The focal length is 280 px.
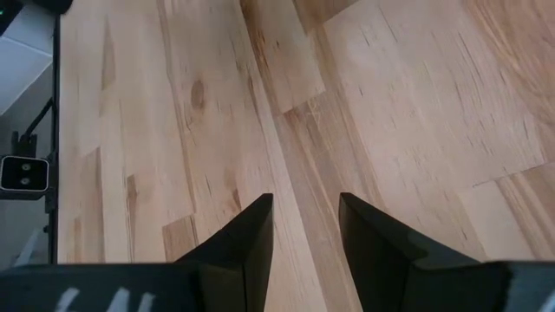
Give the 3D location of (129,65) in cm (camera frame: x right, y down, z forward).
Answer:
(-17.6, -10.5, 32.2)

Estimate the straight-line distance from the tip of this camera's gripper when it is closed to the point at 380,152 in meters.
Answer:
0.076

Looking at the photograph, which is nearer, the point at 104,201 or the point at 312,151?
the point at 312,151

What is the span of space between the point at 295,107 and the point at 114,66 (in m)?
0.267

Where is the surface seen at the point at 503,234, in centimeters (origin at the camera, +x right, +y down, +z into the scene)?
(10.4, 3.7, 13.1)

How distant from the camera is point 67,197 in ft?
1.110

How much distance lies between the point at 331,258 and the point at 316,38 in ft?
0.492

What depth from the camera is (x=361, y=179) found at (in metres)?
0.168

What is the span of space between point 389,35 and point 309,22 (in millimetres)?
62

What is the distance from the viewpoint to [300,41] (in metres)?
0.209

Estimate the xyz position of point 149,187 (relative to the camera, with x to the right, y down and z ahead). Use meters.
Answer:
(-0.125, 0.029, 0.265)

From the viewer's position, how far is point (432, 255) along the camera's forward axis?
0.061 meters

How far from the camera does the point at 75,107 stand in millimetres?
373

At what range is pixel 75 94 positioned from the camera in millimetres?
378

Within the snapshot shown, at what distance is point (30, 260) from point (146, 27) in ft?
8.576

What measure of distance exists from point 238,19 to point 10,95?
378.6 cm

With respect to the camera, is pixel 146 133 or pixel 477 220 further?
pixel 146 133

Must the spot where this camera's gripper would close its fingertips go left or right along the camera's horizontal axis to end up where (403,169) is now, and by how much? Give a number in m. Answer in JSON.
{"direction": "right", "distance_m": 0.057}

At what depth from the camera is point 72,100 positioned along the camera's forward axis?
37.9 centimetres

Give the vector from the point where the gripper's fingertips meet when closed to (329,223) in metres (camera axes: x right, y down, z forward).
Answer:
(0.018, 0.022, 0.064)

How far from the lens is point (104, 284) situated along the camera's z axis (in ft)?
0.114

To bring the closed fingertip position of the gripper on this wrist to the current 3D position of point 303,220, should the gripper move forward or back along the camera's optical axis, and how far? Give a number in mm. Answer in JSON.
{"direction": "forward", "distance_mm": 73}

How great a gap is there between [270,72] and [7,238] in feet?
10.957

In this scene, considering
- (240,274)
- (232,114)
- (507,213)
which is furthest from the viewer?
(232,114)

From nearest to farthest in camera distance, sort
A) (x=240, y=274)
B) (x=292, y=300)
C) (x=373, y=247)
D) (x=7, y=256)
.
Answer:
(x=240, y=274) → (x=373, y=247) → (x=292, y=300) → (x=7, y=256)

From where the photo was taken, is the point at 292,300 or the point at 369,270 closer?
the point at 369,270

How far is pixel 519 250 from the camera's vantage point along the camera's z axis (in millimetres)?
127
